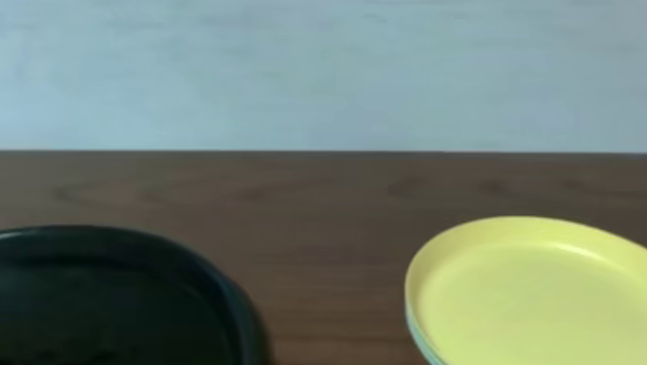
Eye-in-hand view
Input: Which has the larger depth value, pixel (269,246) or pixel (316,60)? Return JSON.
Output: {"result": "pixel (316,60)"}
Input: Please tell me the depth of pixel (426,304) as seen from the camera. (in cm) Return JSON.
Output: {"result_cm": 35.6}
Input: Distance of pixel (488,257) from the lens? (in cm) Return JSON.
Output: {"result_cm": 39.8}
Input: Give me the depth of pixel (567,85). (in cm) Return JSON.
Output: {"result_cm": 58.3}
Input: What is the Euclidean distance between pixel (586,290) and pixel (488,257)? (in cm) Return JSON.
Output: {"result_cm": 6.8}
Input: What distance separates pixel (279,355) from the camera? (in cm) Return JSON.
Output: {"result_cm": 34.8}
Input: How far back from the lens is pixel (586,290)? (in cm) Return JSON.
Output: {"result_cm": 37.8}
